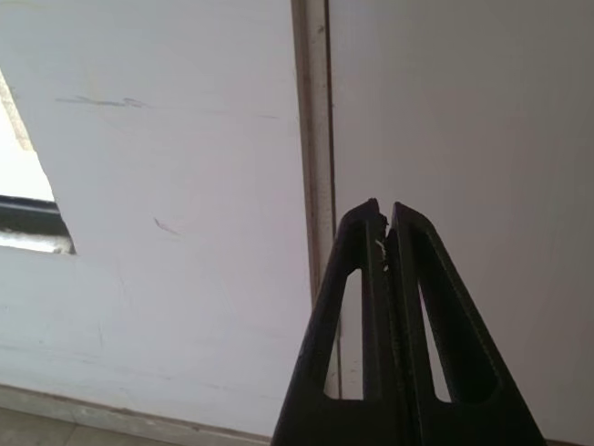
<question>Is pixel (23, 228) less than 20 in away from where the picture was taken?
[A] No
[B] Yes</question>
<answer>A</answer>
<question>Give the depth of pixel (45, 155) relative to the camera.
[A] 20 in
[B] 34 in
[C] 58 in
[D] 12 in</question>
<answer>B</answer>
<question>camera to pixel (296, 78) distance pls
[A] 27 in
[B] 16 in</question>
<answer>A</answer>
